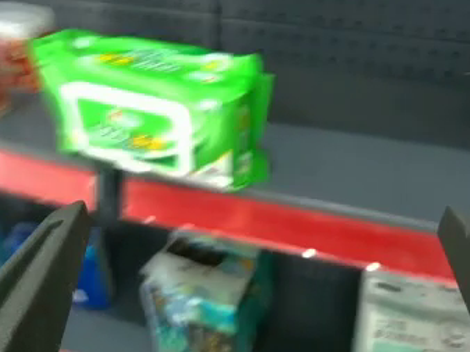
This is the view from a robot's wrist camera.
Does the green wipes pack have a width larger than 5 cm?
Yes.

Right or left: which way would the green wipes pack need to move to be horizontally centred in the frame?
Right.

